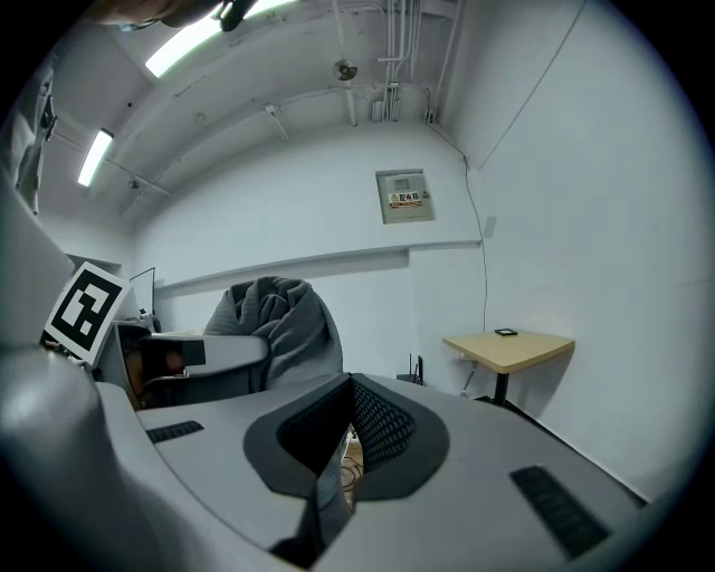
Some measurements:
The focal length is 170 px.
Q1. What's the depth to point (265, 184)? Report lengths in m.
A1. 1.38

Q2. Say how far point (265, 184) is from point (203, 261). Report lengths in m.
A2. 0.99

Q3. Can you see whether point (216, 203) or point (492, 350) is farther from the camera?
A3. point (216, 203)

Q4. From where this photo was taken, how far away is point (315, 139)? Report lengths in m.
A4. 1.41

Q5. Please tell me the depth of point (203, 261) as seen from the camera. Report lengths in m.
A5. 1.35

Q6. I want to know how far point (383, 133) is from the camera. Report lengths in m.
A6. 1.36

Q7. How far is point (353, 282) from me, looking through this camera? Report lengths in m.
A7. 1.35

